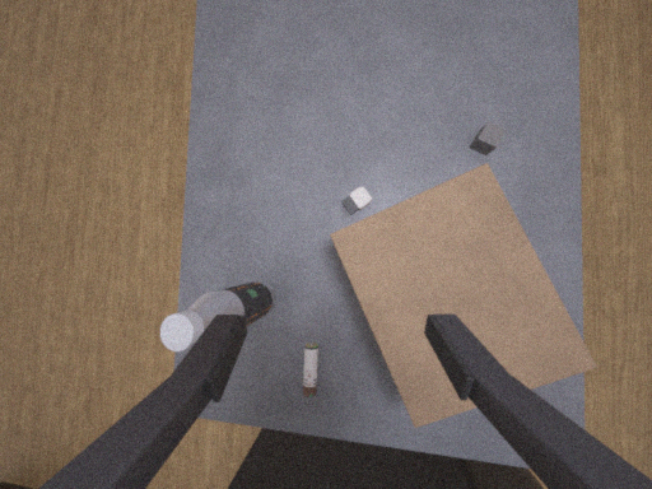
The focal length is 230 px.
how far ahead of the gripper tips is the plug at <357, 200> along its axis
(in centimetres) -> 23.9 cm.
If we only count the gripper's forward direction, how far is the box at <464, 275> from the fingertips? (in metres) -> 0.127 m.
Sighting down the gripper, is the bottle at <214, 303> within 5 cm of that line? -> No.
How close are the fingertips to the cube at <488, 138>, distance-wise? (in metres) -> 0.318 m.
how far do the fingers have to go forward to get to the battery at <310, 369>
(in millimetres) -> 150 mm.
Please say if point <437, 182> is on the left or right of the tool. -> Right.
